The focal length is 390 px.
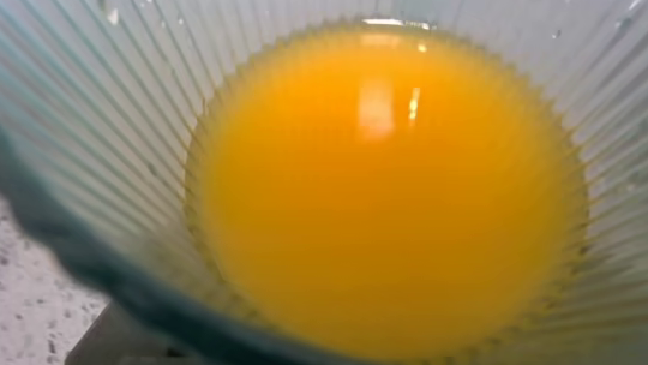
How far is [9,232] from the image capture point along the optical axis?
0.149 metres

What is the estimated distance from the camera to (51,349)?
12.9 cm

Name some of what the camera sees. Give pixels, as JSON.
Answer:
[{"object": "orange liquid", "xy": [385, 189]}, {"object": "cup", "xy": [55, 226]}]

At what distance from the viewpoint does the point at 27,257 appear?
14.5cm

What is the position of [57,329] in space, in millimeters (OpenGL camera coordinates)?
(-91, -50, -132)

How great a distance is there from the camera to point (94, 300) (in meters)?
0.136

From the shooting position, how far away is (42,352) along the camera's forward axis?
0.128m

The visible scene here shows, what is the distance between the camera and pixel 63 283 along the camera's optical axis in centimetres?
14.0

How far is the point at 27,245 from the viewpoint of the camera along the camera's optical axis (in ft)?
0.481

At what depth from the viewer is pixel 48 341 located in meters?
0.130
